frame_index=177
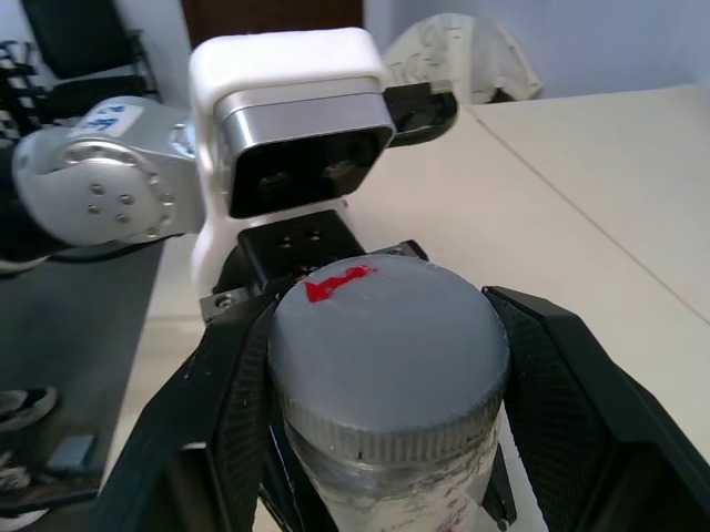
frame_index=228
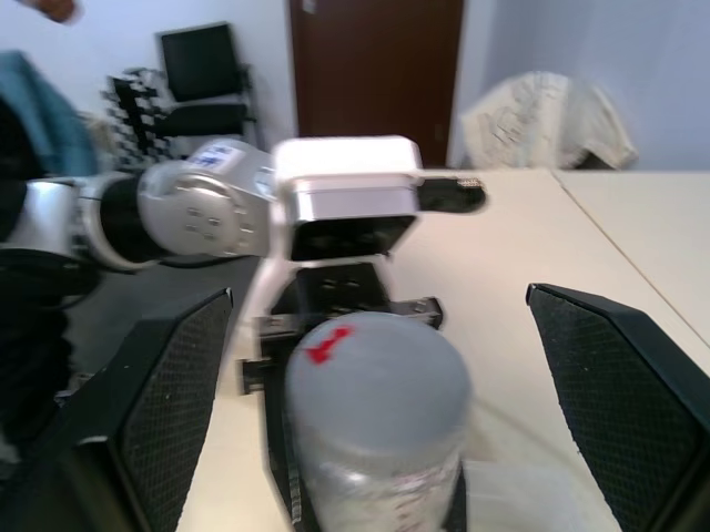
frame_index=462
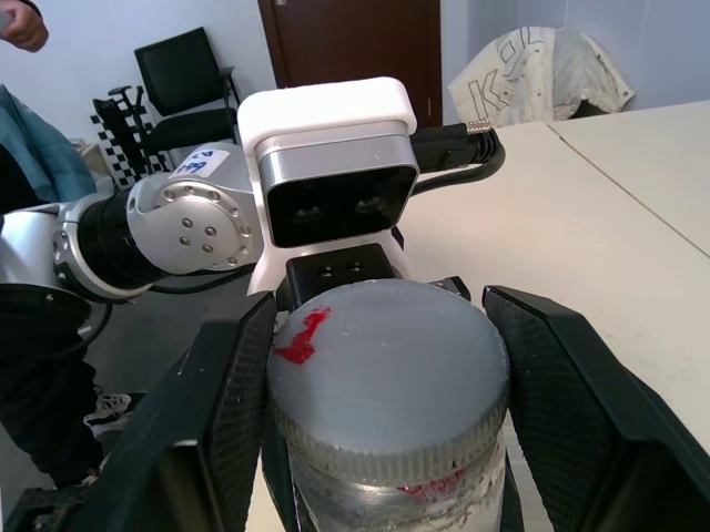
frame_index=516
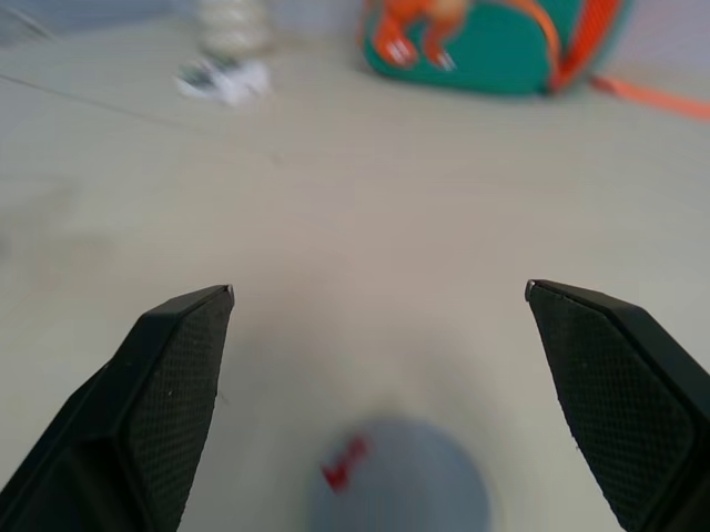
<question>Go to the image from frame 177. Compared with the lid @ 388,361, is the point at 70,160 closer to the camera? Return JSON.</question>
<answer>{"result": false}</answer>
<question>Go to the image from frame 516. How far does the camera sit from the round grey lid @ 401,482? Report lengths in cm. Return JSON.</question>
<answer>{"result_cm": 14.5}</answer>
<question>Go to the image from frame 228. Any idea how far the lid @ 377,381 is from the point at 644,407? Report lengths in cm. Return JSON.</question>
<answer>{"result_cm": 4.9}</answer>
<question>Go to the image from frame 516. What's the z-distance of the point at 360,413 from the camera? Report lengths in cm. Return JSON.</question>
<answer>{"result_cm": 16.4}</answer>
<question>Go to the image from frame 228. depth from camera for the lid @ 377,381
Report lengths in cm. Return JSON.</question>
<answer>{"result_cm": 9.6}</answer>
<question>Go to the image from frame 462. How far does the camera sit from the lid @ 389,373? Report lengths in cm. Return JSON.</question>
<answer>{"result_cm": 8.2}</answer>
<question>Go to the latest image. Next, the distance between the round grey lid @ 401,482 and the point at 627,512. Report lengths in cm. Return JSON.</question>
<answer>{"result_cm": 8.9}</answer>
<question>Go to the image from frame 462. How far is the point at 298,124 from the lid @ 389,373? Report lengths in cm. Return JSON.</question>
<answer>{"result_cm": 7.3}</answer>
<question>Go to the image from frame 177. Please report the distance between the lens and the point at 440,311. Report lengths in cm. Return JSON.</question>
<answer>{"result_cm": 9.0}</answer>
